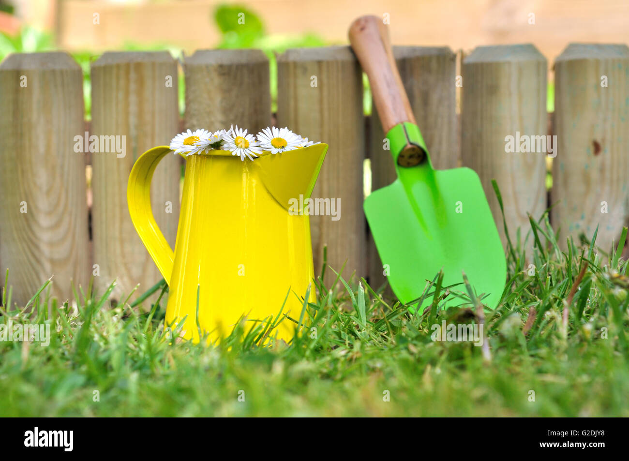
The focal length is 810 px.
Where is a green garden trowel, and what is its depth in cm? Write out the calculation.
Pixel: (425, 197)
Edge pixels: (359, 18), (459, 303)
Apparent span = sqrt((459 - 359)^2 + (303 - 18)^2) = 302 px
Physical span ≈ 20.2 cm
Depth = focal length * physical span / apparent span = 810 * 20.2 / 302 = 54.2 cm
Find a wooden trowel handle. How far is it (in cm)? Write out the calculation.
Pixel: (387, 88)
Edge pixels: (362, 17), (414, 165)
Apparent span = sqrt((414 - 362)^2 + (165 - 17)^2) = 157 px
Physical span ≈ 10.8 cm
Depth = focal length * physical span / apparent span = 810 * 10.8 / 157 = 55.7 cm
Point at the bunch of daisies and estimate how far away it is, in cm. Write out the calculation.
Pixel: (238, 141)
Edge pixels: (170, 142), (318, 142)
Apparent span = 318 - 170 = 148 px
Physical span ≈ 8.2 cm
Depth = focal length * physical span / apparent span = 810 * 8.2 / 148 = 44.9 cm
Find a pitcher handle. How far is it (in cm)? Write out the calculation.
Pixel: (145, 210)
Edge pixels: (142, 155), (167, 283)
Apparent span = sqrt((167 - 142)^2 + (283 - 155)^2) = 130 px
Physical span ≈ 7.7 cm
Depth = focal length * physical span / apparent span = 810 * 7.7 / 130 = 48.0 cm
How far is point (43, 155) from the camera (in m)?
0.581
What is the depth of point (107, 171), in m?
0.585
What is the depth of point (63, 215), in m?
0.586
